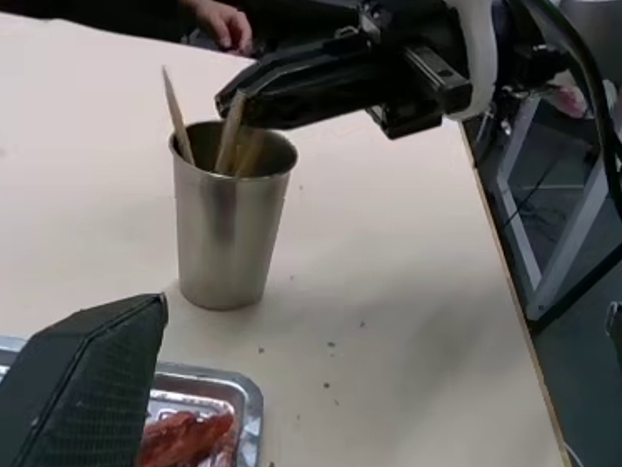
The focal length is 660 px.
(1) Farther one, the point at [184, 287] or the point at [252, 407]?
Solution: point at [184, 287]
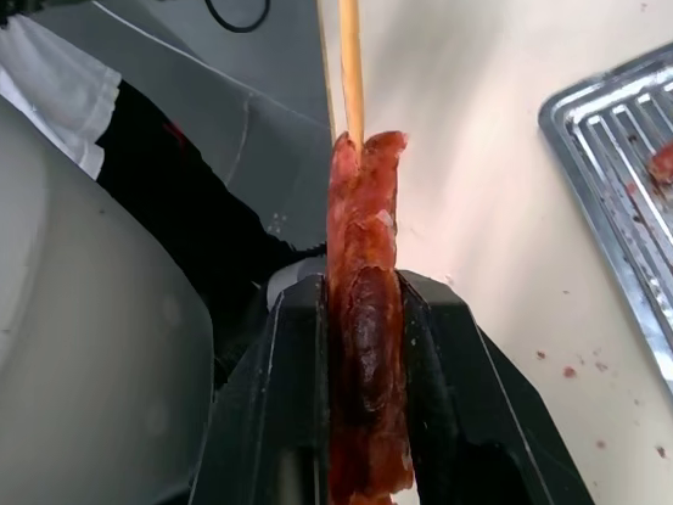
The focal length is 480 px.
(2) Farther one, the point at [627, 59] or the sausage at [362, 358]?
Solution: point at [627, 59]
